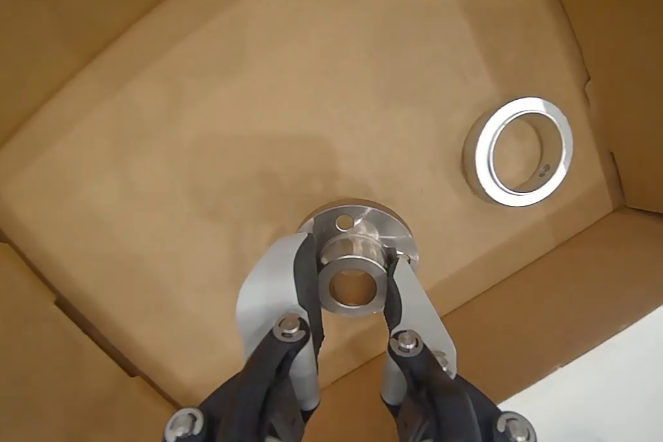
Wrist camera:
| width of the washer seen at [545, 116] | 5 cm |
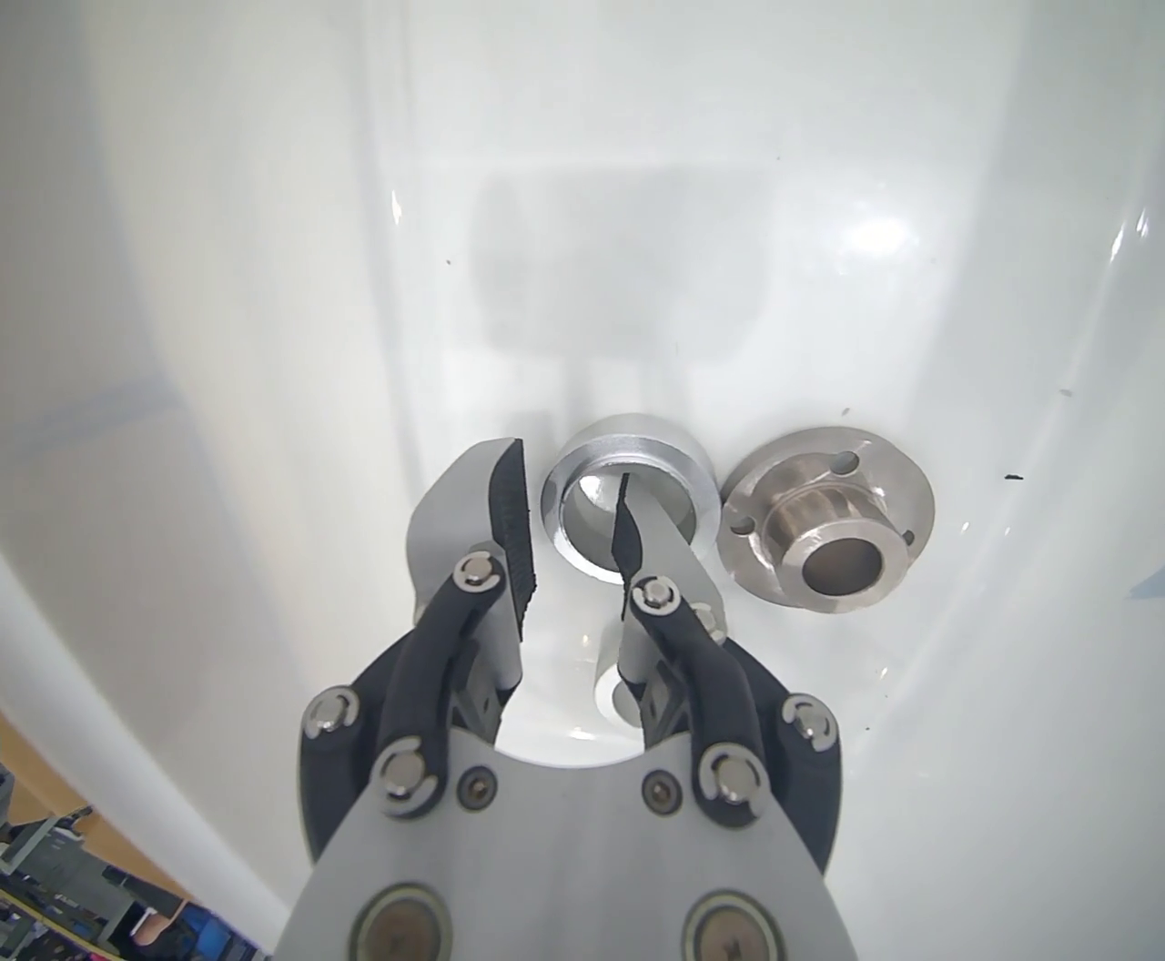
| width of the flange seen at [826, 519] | 6 cm |
